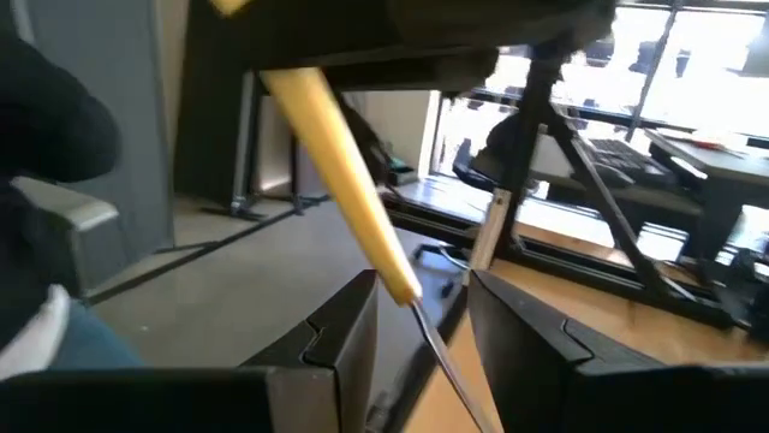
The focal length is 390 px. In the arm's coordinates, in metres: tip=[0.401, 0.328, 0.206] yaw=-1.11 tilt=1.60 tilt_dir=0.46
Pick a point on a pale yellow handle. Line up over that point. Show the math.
Pale yellow handle: at (343, 181)
Where the gripper would land: (429, 282)
Error right in the picture ≈ -0.026 m
Error up in the picture ≈ 0.002 m
Picture right, in the arm's axes = (cos(yaw), sin(yaw)) = (cos(-1.11), sin(-1.11)) = (0.445, -0.896)
Picture up, in the arm's axes = (-sin(yaw), cos(yaw)) = (0.896, 0.445)
Move = error right · picture right + error up · picture up = -0.026 · (0.445, -0.896) + 0.002 · (0.896, 0.445) = (-0.010, 0.024) m
Goal = tip + move = (0.401, 0.328) + (-0.010, 0.024) = (0.391, 0.352) m
Distance to move = √((-0.010)² + 0.024²) = 0.026 m
Lined up before moving (within 0.02 m)? 0.026 ≥ 0.02, so no
